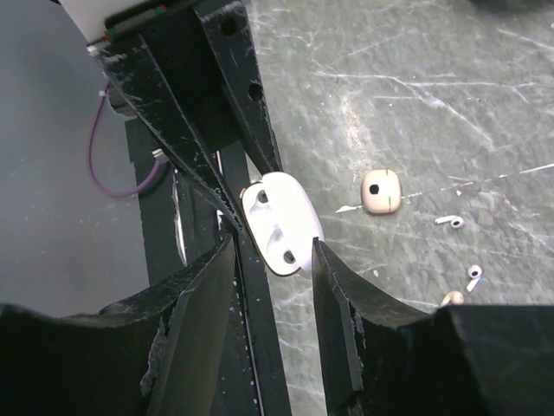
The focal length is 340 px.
Operator: From this vantage point, how far off is the surface at column 345, row 198? (in cm)
Robot: From the viewpoint of this photo, the surface at column 345, row 198 is 43.7 cm away.
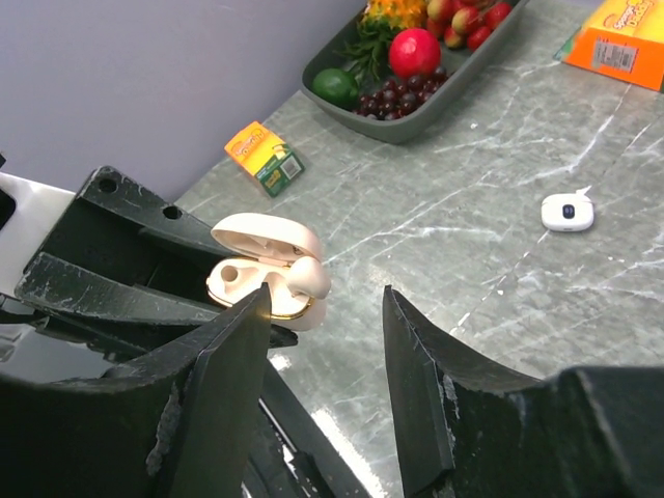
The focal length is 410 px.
Operator: From this vantage point, how far off is the surface at column 260, row 28? (in cm)
Robot: From the viewpoint of this photo, the surface at column 260, row 28 is 68.6 cm away.
